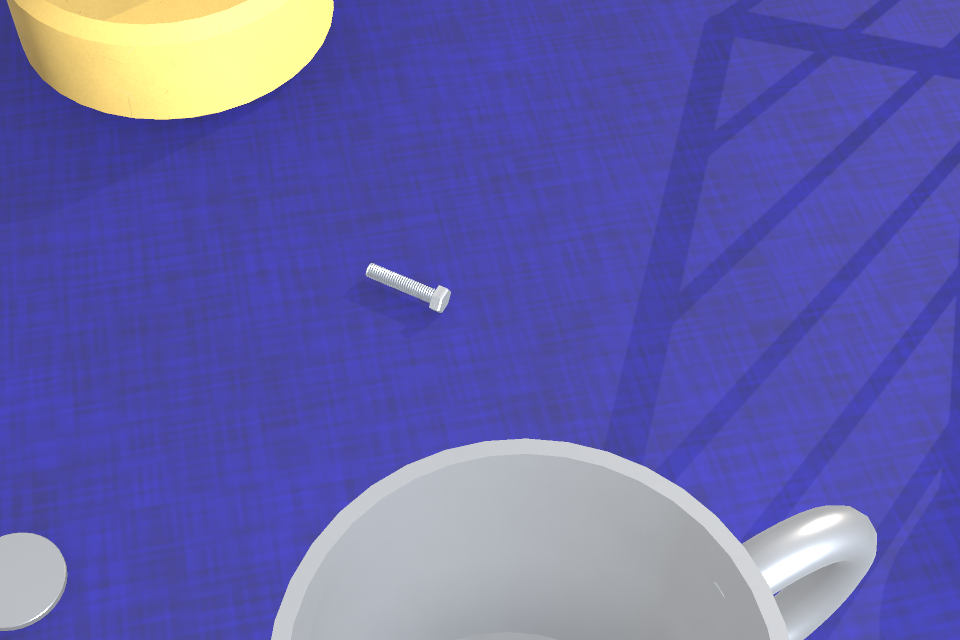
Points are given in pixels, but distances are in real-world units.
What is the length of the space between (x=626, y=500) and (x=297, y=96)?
0.20 m

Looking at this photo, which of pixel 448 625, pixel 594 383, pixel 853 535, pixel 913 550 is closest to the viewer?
pixel 853 535

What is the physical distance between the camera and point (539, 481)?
229mm

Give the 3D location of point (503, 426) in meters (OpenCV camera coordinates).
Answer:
(0.006, 0.026, 0.317)

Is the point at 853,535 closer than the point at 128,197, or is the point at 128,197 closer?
the point at 853,535

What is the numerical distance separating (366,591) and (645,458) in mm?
98

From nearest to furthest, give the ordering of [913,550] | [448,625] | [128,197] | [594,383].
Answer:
[448,625]
[913,550]
[594,383]
[128,197]

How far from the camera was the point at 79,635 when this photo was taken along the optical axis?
0.28 meters

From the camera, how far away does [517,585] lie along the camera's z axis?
0.26 m

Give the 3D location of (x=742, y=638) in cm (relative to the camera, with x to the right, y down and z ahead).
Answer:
(4.3, 5.2, 21.7)

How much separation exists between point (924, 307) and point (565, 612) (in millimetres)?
137

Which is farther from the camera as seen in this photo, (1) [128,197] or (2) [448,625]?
(1) [128,197]

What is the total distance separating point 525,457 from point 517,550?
0.114 feet

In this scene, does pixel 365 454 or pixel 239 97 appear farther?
pixel 239 97

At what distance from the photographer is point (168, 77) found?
357mm

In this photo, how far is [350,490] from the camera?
306 millimetres

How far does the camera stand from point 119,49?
349mm

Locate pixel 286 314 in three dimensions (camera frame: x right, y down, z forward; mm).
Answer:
(-49, -1, 335)

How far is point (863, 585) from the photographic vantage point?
0.967 feet

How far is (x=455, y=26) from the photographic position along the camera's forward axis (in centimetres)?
40.1

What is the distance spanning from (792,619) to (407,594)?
0.08 meters

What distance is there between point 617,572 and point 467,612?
3.9cm

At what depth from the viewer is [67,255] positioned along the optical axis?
0.34 m
